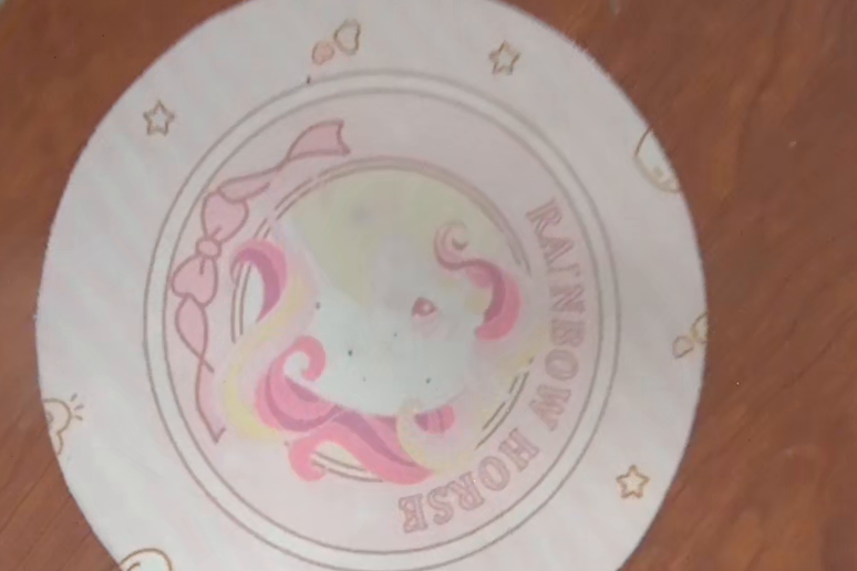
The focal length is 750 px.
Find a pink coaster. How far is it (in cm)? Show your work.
Pixel: (371, 309)
Edges: (64, 197), (678, 460)
Size in pixels = sqrt((678 - 64)**2 + (460 - 197)**2) = 668 px
True size ~ 17.9 cm
Depth = focal length * true size / size in pixels = 750 * 17.9 / 668 = 20.1 cm
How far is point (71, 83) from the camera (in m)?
0.205
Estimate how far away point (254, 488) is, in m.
0.197
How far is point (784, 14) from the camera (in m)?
0.217
